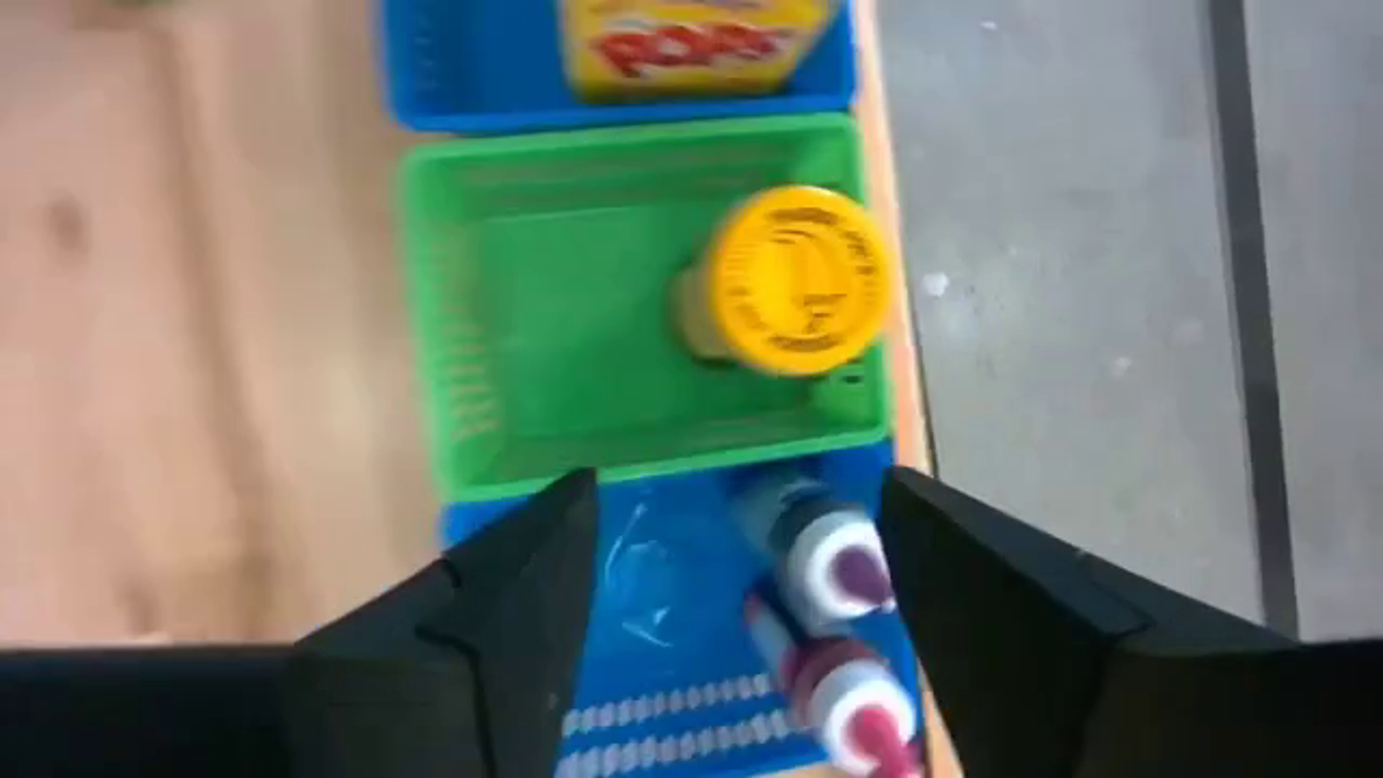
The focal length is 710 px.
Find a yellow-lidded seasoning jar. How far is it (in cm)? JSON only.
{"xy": [785, 290], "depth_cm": 18.0}
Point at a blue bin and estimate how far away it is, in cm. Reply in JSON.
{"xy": [472, 50], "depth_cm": 27.0}
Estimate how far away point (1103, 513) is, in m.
1.239
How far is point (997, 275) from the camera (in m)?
1.188
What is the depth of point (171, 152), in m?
0.257
